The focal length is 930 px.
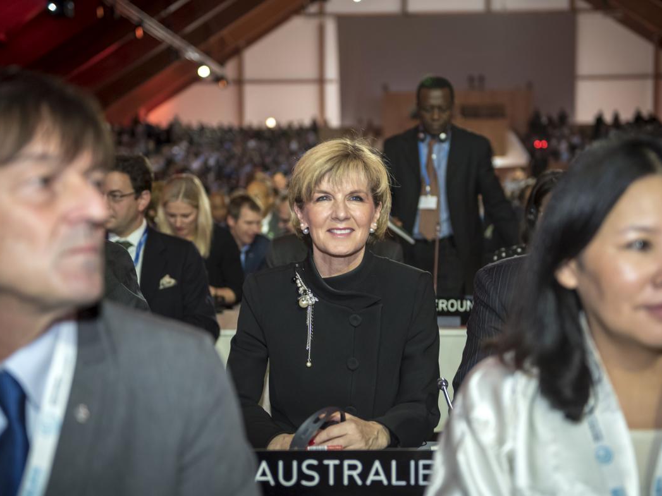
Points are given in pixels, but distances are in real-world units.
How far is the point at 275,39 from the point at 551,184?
78.2ft

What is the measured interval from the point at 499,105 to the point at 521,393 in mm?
19720

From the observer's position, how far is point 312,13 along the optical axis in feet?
86.0

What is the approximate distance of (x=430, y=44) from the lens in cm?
2400

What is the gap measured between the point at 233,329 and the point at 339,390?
4.93 feet

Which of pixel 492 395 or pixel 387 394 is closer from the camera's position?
pixel 492 395

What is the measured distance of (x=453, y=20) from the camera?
945 inches

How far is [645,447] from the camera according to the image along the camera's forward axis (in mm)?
1538

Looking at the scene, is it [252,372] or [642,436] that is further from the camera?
[252,372]

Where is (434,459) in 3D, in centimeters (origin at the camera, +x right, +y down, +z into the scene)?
(20, 40, 177)

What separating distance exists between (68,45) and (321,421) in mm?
15105

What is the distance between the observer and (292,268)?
9.25 ft

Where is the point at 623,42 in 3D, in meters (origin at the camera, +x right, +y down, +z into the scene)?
(8.05, -5.65, 25.50)

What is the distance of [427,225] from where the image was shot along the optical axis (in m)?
5.21

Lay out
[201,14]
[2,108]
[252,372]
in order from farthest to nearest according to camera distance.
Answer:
[201,14], [252,372], [2,108]

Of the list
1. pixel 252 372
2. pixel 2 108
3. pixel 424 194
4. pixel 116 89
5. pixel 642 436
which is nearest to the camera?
pixel 2 108

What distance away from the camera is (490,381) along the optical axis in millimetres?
1572

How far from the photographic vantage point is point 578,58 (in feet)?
83.9

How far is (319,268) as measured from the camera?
9.33 ft

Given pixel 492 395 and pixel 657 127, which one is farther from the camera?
pixel 657 127

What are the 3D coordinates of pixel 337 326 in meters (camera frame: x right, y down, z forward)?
(0.02, 0.23, 2.72)

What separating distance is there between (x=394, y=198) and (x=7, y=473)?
4.10 meters

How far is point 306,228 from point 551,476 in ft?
5.21
